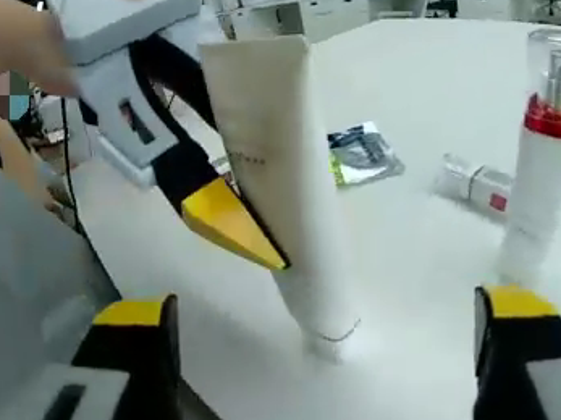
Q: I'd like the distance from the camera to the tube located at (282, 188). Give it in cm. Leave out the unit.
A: 12.2
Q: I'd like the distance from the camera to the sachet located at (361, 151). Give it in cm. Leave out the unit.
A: 38.9
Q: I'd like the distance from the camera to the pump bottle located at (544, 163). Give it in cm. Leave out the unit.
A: 13.5
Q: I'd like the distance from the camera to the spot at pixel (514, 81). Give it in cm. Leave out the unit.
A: 43.6
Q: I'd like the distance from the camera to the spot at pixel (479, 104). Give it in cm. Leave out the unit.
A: 40.7
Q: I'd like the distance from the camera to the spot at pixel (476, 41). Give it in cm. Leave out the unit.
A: 65.8
